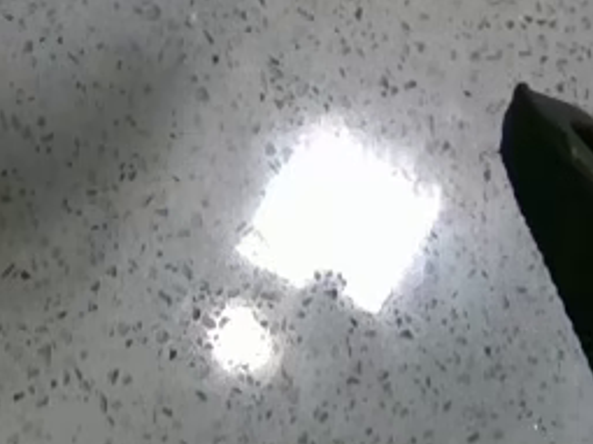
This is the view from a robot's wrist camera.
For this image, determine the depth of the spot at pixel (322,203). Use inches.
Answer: 9.0 inches
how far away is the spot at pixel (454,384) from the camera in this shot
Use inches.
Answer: 10.0 inches
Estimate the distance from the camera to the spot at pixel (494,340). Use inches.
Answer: 10.0 inches
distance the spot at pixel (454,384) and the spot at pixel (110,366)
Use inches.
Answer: 4.3 inches
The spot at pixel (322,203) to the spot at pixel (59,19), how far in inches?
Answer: 3.7 inches
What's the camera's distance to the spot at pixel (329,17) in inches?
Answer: 8.7 inches
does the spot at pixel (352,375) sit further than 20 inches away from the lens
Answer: No
